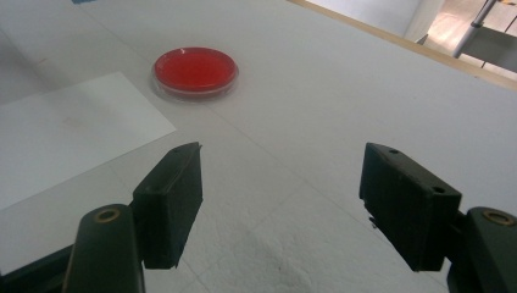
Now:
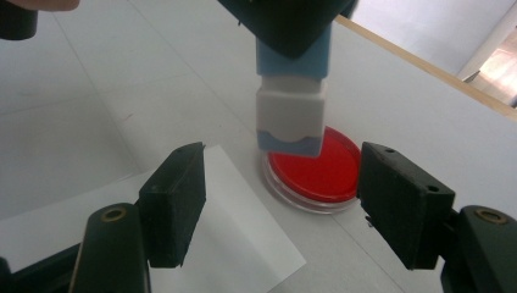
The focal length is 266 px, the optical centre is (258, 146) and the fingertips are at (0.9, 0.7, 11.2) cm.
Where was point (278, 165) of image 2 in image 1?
[162, 74]
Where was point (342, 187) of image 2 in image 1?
[219, 76]
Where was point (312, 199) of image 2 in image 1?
[192, 91]
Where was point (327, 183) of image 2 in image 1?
[206, 77]
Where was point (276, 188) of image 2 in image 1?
[163, 92]
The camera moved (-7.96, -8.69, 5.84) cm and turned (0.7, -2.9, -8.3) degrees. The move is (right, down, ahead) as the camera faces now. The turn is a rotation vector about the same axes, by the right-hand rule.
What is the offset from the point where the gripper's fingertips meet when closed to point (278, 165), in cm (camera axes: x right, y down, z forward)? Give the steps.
In image 1: (162, 74)
Lens distortion: small
With the camera's turn undone = (162, 74) rotated by (-0.7, 2.9, 8.3) degrees = (188, 67)
Shift in y = 67 - 165 = -98 px
Pixels from centre = 67 - 146 = -79 px
Depth = (focal length * move down - pixels from centre * move ahead) / shift = (266 * (-8.69) - (-79) * 5.84) / (-98) = (-2311.54 - (-461.36)) / (-98) = -1850.18 / (-98) = 18.9 cm
Right of the camera = (x - centre x) * depth / focal length = (278 - 258) * 18.9 / 266 = 1.4 cm
Down from the camera = (y - centre y) * depth / focal length = (165 - 146) * 18.9 / 266 = 1.3 cm
From the fingertips = (right, down, depth) - fingertips = (1.4, 1.3, 18.9) - (0.9, 0.7, 11.2) = (0.5, 0.6, 7.7) cm
Between the fingers? no
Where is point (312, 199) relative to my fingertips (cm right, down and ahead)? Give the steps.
In image 1: (192, 91)
Lens distortion: small
With the camera's turn undone = (192, 91) rotated by (-0.7, 2.9, 8.3) degrees = (214, 87)
Shift in y = 87 - 199 = -112 px
Pixels from centre = 87 - 146 = -59 px
Depth = (focal length * move down - pixels from centre * move ahead) / shift = (266 * (-8.69) - (-59) * 5.84) / (-112) = (-2311.54 - (-344.56)) / (-112) = -1966.98 / (-112) = 17.6 cm
Right of the camera = (x - centre x) * depth / focal length = (312 - 258) * 17.6 / 266 = 3.6 cm
Down from the camera = (y - centre y) * depth / focal length = (199 - 146) * 17.6 / 266 = 3.5 cm
From the fingertips = (right, down, depth) - fingertips = (3.6, 3.5, 17.6) - (0.9, 0.7, 11.2) = (2.7, 2.8, 6.4) cm
Between the fingers? no
